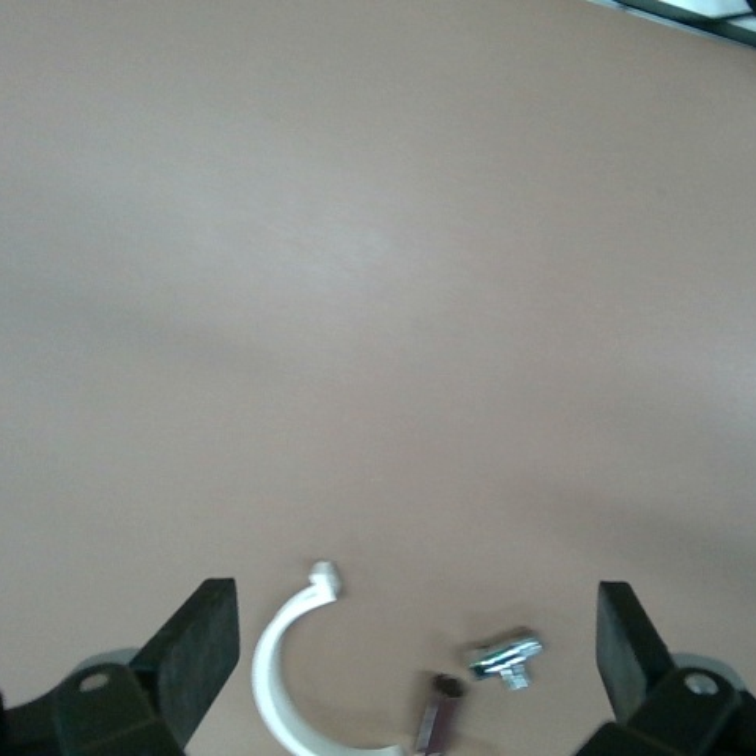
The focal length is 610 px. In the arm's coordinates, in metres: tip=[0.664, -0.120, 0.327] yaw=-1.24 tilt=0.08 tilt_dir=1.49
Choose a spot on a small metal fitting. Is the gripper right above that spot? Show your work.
Small metal fitting: pixel (504, 654)
Where the gripper would land: (474, 438)
Offset right in the picture: about 0.021 m
Offset up in the picture: about -0.175 m
Picture right, in the arm's axes = (cos(yaw), sin(yaw)) = (cos(-1.24), sin(-1.24)) = (0.325, -0.946)
Picture up, in the arm's axes = (-sin(yaw), cos(yaw)) = (0.946, 0.325)
Move = offset right * picture right + offset up * picture up = 0.021 * (0.325, -0.946) + (-0.175) * (0.946, 0.325) = (-0.159, -0.077) m
New position = tip + move = (0.664, -0.120) + (-0.159, -0.077) = (0.505, -0.197) m
Length of the move = sqrt((-0.159)^2 + (-0.077)^2) = 0.177 m
Lined up (within 0.02 m)? 0.177 >= 0.02, so no
